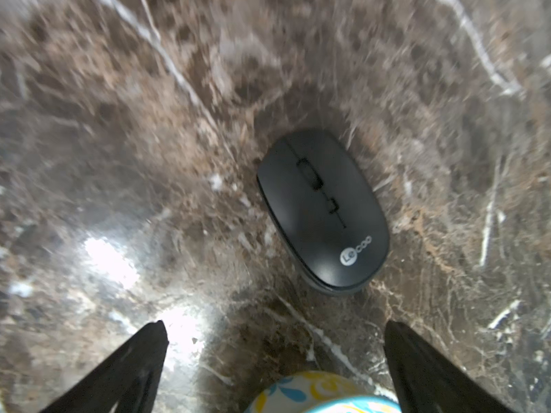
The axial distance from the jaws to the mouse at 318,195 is 5 cm.
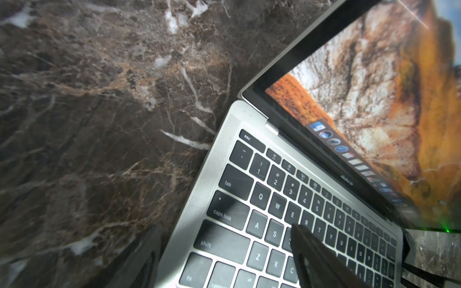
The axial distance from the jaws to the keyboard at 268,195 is 3 cm.
